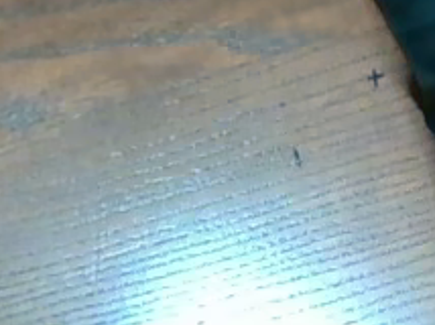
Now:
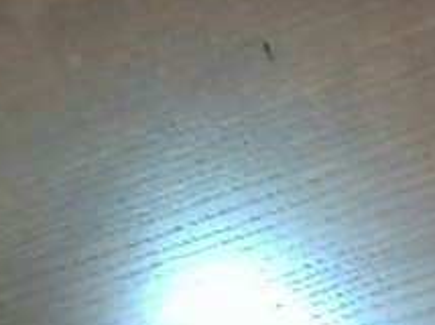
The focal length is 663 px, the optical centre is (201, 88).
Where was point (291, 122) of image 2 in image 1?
[316, 226]
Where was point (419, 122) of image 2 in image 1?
out of view
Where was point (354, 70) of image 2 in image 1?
[378, 179]
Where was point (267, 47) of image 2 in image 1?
[296, 154]
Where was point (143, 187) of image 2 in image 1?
[170, 280]
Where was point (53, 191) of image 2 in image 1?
[85, 279]
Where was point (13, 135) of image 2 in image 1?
[51, 222]
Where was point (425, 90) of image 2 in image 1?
out of view
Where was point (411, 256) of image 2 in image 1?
out of view
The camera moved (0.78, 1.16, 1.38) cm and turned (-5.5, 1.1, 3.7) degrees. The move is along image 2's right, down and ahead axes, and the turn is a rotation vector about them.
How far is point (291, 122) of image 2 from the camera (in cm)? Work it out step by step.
Same point in image 1: (316, 226)
Lens distortion: small
Corrected for the turn = (316, 226) rotated by (5.5, -1.1, -3.7) degrees = (308, 153)
Disparity in y = 153 - 122 = 31 px
Pixels from centre = 153 - 88 = 65 px
Depth = (focal length · move down - pixels from centre · move ahead) / disparity = (663 · 1.16 - 65 · 1.38) / 31 = (769.08 - 89.7) / 31 = 679.38 / 31 = 21.9 cm
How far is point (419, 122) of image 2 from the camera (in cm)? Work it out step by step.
Same point in image 1: out of view, so can't triangulate
Depth by eye ≈ 22.1 cm
